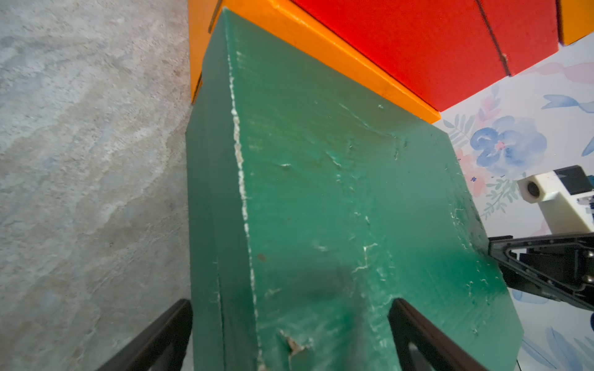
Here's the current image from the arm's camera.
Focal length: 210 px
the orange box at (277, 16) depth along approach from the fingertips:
0.116 m
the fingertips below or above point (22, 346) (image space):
above
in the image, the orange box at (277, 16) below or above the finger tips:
above
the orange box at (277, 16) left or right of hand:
left
